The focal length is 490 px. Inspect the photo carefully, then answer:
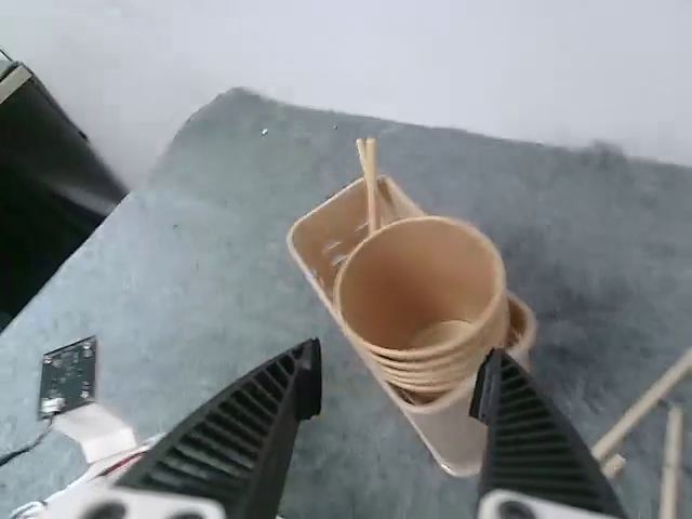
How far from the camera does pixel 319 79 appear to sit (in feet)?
1.984

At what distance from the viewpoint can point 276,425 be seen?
0.095m

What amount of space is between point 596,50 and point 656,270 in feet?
0.602

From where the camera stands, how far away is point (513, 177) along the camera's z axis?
464 millimetres

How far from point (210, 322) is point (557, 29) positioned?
41.2 cm

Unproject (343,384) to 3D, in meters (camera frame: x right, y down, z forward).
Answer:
(0.002, 0.109, 0.411)

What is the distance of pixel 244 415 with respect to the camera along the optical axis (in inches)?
3.73

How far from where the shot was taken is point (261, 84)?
0.675m

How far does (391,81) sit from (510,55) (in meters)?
0.140

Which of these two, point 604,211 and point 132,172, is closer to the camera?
point 604,211

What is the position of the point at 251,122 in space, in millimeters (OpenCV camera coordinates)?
(-117, -172, 642)

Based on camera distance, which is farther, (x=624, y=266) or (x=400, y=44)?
(x=400, y=44)

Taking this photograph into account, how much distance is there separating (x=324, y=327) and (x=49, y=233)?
99.9 centimetres

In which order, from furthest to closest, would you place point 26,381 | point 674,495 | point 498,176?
point 26,381 > point 498,176 > point 674,495

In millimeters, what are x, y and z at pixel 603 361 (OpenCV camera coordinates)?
(189, 77, 355)

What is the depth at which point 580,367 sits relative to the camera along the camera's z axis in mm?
359

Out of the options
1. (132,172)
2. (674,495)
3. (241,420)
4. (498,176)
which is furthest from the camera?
(132,172)

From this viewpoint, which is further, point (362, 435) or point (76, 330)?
point (76, 330)

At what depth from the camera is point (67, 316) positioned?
0.580m

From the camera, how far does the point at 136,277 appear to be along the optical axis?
0.572 m

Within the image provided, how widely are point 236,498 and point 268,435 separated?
0.016 meters

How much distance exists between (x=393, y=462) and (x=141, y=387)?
10.58 inches

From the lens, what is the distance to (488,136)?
19.99 inches
